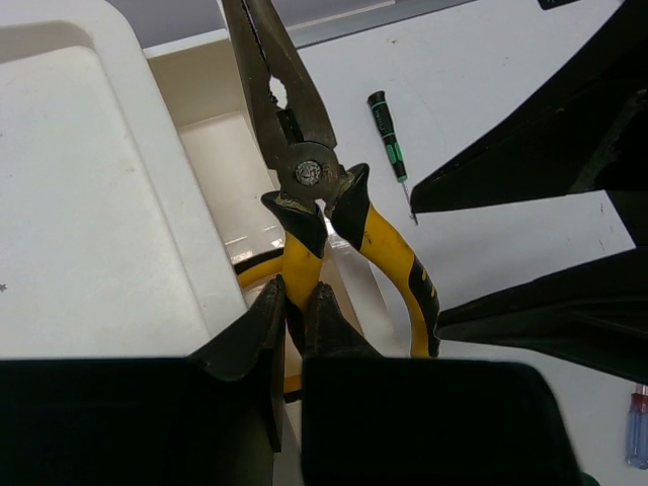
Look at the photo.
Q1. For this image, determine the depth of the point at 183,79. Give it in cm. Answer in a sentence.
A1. Along the camera's viewing axis, the point at 183,79 is 19.1 centimeters out.

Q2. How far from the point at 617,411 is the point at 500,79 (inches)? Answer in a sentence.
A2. The direct distance between the point at 500,79 and the point at 617,411 works out to 15.4 inches.

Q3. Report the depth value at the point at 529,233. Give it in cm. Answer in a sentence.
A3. Measured from the camera, the point at 529,233 is 43.8 centimeters away.

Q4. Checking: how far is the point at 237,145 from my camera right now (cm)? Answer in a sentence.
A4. The z-distance from the camera to the point at 237,145 is 24.3 centimeters.

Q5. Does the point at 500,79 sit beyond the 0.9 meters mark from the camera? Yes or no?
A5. No

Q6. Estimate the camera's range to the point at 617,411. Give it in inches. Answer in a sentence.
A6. The point at 617,411 has a depth from the camera of 16.6 inches.

